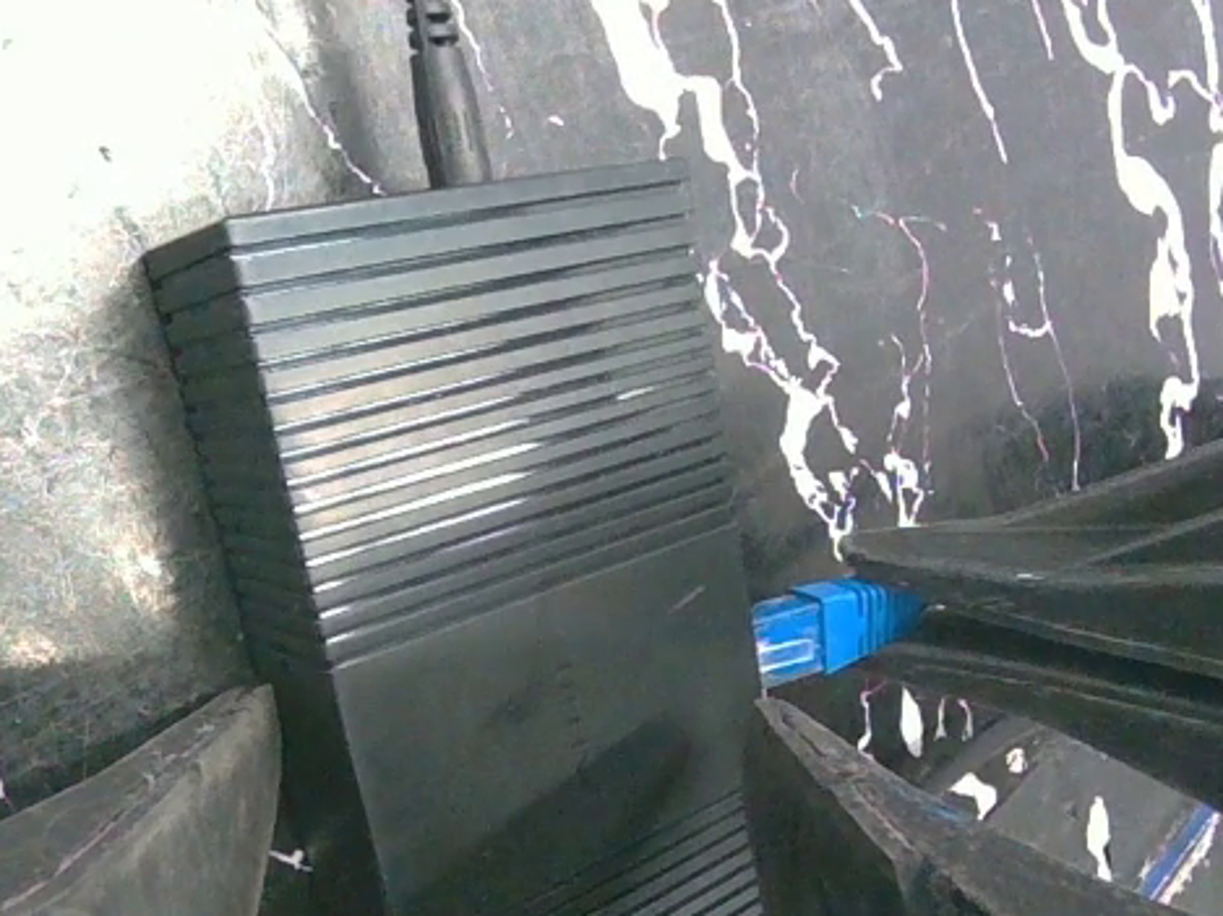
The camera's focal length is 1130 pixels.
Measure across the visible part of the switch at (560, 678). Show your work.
Physical size ≈ 6.8 cm
Edges: (285, 736), (749, 640)
Size in pixels = √((749 - 285)² + (736 - 640)²) = 474 px
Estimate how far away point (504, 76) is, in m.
0.166
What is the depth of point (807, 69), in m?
0.203
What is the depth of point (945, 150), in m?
0.228
